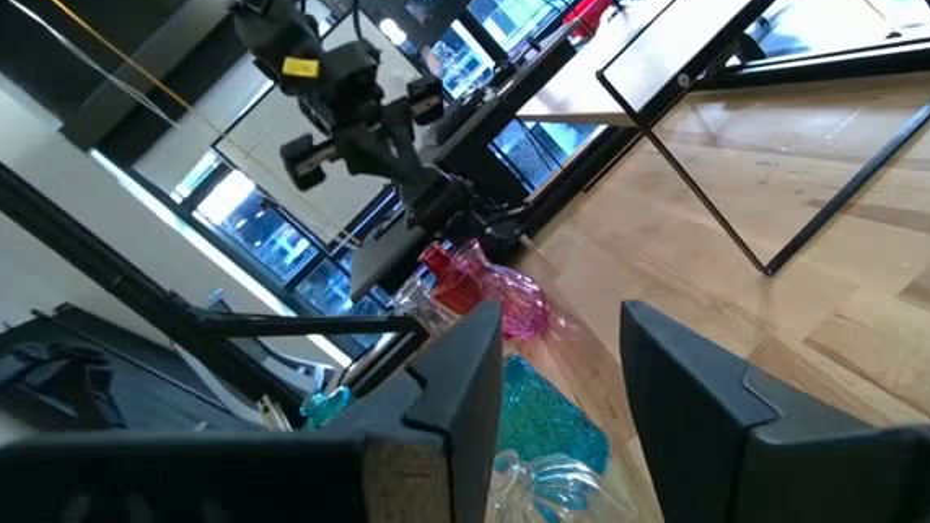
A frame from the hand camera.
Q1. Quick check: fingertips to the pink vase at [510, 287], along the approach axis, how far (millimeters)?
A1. 396 millimeters

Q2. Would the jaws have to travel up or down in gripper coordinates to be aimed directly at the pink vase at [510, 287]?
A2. down

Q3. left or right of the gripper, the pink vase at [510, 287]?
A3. left

